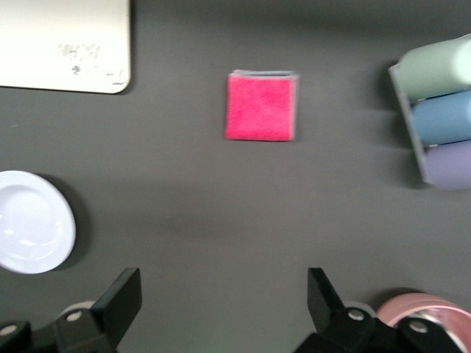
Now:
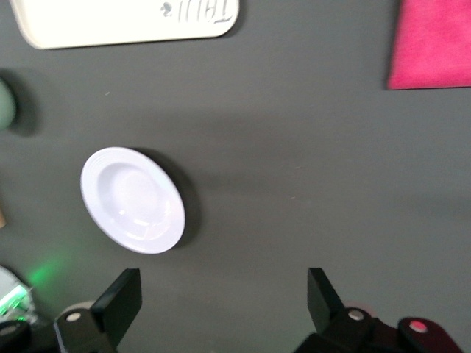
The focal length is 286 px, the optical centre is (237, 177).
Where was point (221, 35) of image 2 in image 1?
[116, 93]
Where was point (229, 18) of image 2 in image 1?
[123, 82]
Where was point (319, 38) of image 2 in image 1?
[183, 103]
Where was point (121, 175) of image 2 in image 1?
[16, 197]
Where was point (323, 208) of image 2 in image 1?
[189, 225]
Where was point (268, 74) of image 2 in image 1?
[149, 123]
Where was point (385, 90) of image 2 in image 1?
[224, 140]
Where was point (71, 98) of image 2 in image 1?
out of view
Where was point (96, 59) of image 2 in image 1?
[8, 97]
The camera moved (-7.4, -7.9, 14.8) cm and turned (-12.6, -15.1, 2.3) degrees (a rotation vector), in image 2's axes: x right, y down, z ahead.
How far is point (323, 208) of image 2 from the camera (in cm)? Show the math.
In image 1: (189, 225)
Lens distortion: small
With the camera's turn undone = (189, 225) rotated by (12.6, 15.1, -2.3) degrees = (266, 162)
Shift in x = 266 - 323 = -57 px
Pixels from centre = 266 - 237 = 29 px
Depth = (focal length · move right - pixels from centre · move ahead) / shift = (286 · (-7.4) - 29 · 14.8) / (-57) = (-2116.4 - 429.2) / (-57) = -2545.6 / (-57) = 44.7 cm
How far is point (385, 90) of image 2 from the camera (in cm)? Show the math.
In image 1: (224, 140)
Lens distortion: small
With the camera's turn undone = (224, 140) rotated by (12.6, 15.1, -2.3) degrees = (299, 70)
Shift in x = 299 - 385 = -86 px
Pixels from centre = 299 - 237 = 62 px
Depth = (focal length · move right - pixels from centre · move ahead) / shift = (286 · (-7.4) - 62 · 14.8) / (-86) = (-2116.4 - 917.6) / (-86) = -3034 / (-86) = 35.3 cm
